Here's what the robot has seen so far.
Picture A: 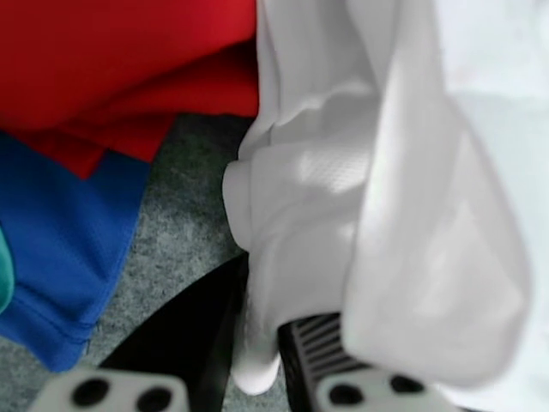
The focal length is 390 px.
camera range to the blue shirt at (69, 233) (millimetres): 122
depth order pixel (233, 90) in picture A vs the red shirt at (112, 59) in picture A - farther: pixel (233, 90) in picture A
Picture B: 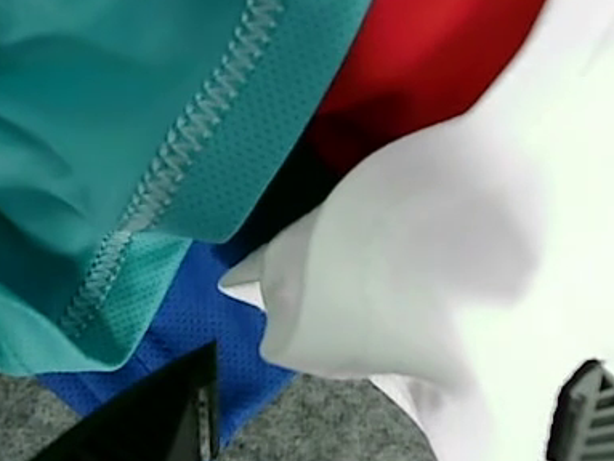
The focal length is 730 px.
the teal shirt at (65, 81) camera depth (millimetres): 116
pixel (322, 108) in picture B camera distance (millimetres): 119
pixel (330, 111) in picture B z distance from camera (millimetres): 123
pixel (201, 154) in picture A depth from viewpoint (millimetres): 123
